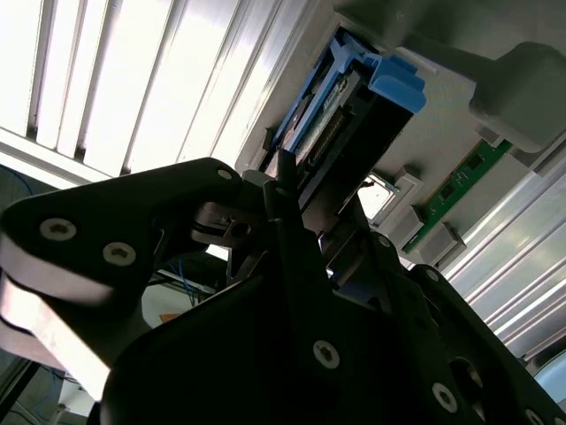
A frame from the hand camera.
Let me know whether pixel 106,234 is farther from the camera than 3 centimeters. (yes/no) yes
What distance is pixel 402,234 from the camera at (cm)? 28.8 centimeters
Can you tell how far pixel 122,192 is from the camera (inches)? 3.4 inches
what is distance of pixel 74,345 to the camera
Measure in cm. 6.5 centimeters
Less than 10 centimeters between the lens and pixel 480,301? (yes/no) no
